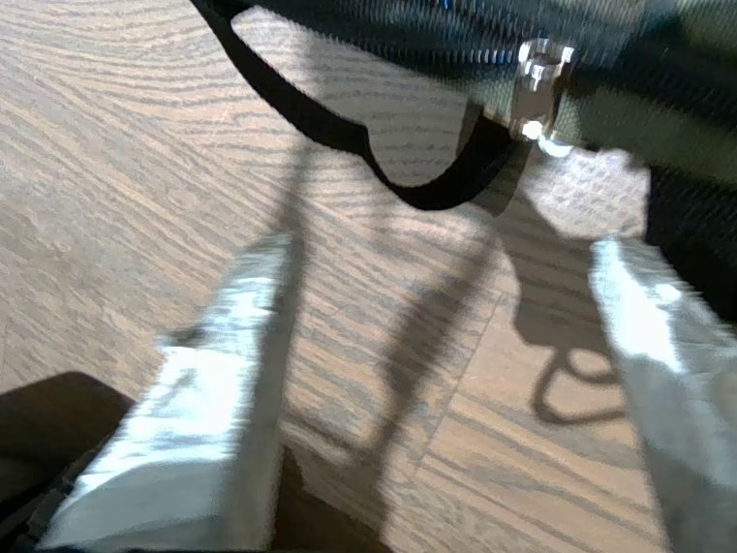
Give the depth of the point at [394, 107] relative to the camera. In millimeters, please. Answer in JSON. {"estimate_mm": 312}
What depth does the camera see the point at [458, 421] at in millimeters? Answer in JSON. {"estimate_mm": 352}
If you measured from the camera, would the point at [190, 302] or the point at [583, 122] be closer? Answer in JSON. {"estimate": "point at [583, 122]"}
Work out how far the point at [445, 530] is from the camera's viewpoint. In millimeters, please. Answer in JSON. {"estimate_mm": 378}
